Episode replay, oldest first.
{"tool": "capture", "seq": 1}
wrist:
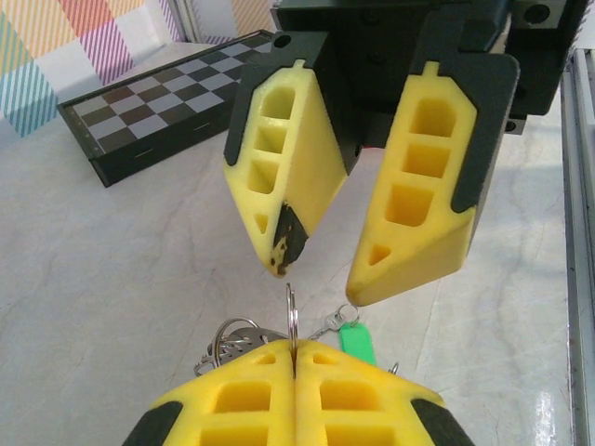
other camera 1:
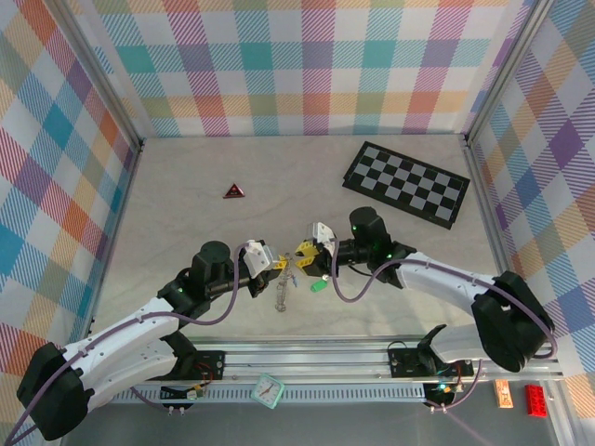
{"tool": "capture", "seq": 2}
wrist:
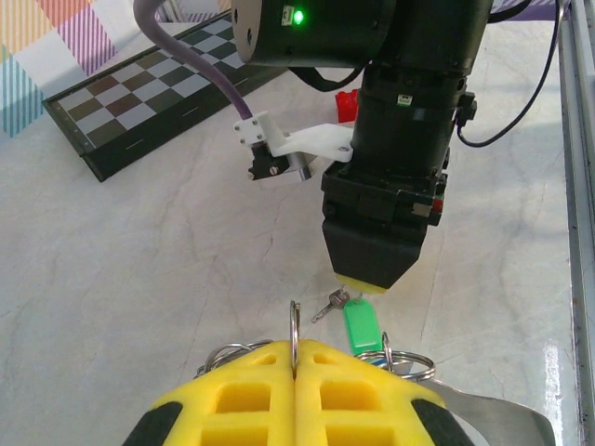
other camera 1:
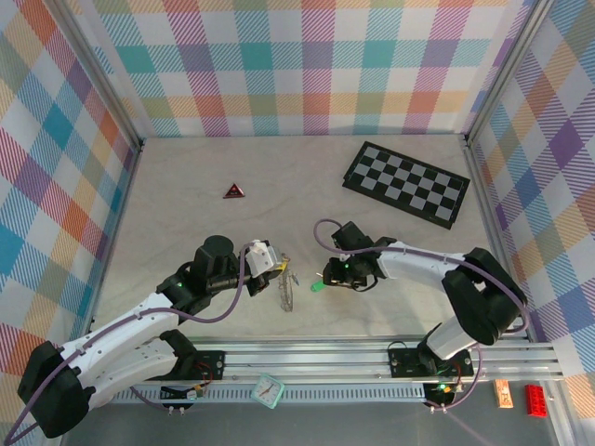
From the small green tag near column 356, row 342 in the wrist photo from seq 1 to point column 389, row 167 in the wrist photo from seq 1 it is 0.203 m.
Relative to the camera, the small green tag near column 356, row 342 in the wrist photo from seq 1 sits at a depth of 0.269 m.
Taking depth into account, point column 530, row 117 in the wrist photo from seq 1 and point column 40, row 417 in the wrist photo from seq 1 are 0.576 m apart.
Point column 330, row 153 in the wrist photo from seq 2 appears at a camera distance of 0.213 m.
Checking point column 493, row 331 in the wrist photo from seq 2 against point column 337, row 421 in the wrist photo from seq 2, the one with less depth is point column 337, row 421 in the wrist photo from seq 2.
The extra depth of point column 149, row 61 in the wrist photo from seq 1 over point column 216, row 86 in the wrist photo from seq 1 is 0.207 m.
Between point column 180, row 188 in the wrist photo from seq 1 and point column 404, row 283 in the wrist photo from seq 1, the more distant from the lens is point column 180, row 188 in the wrist photo from seq 1.
